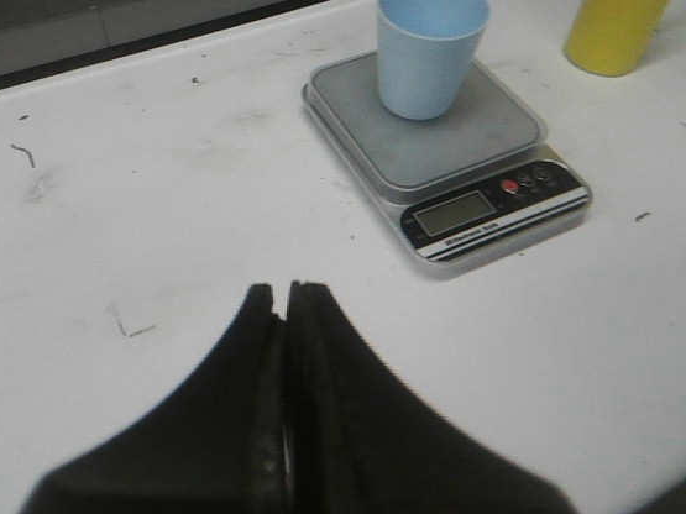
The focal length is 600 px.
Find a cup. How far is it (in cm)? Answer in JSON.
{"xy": [431, 16], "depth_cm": 44.4}
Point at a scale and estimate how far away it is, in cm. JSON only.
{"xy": [467, 183], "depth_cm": 43.5}
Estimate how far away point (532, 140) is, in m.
0.446
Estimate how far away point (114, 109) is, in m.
0.517
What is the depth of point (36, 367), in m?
0.367
